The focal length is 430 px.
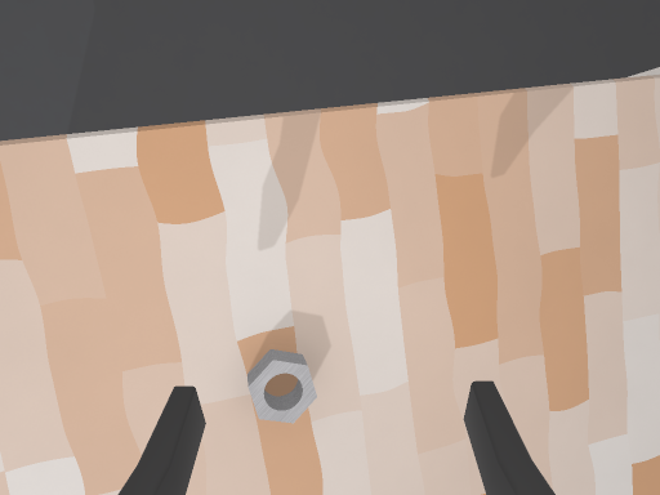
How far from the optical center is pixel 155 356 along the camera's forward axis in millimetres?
179

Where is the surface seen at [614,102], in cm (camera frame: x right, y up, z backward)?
(14.2, 7.3, -21.5)

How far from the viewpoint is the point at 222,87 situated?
2.660 ft

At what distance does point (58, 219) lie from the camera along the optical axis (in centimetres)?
16.5

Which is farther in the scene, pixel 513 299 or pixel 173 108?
pixel 173 108

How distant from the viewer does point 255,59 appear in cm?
81.9

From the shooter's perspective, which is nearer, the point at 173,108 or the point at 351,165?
the point at 351,165

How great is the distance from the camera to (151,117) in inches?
31.08

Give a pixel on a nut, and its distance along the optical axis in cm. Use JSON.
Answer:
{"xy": [289, 401], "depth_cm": 18.6}

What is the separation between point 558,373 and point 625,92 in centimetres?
14.7

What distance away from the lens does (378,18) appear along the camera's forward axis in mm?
862

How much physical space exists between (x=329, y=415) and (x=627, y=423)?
17.2cm

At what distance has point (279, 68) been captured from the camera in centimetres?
83.0

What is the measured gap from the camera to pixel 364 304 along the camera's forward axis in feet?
0.65

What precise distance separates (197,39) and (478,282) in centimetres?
77.5

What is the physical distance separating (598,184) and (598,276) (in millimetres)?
47

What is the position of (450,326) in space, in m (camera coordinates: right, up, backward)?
(0.058, -0.038, -0.208)

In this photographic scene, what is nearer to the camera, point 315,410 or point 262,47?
point 315,410
